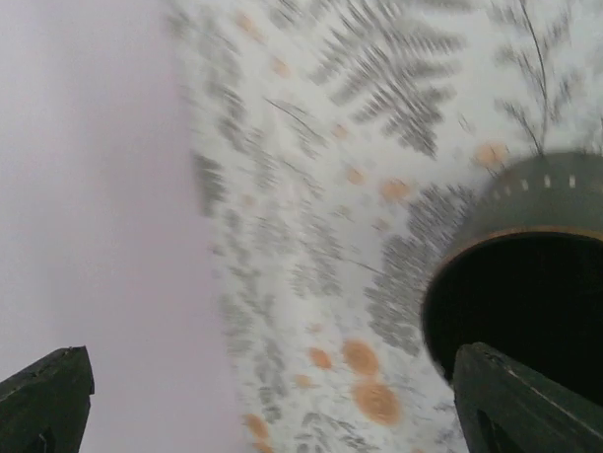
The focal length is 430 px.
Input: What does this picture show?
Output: A blurry close-up shows a dark, round, open object like a cup on a pale surface with a leaf and flower pattern, next to a plain pale lilac area, with two dark gripper tips at the bottom.
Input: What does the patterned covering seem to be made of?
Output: Fabric, or something like it
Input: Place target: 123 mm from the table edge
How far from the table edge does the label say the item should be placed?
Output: 123 mm
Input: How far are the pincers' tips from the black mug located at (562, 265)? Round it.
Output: About 20 cm.
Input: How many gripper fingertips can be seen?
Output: Two
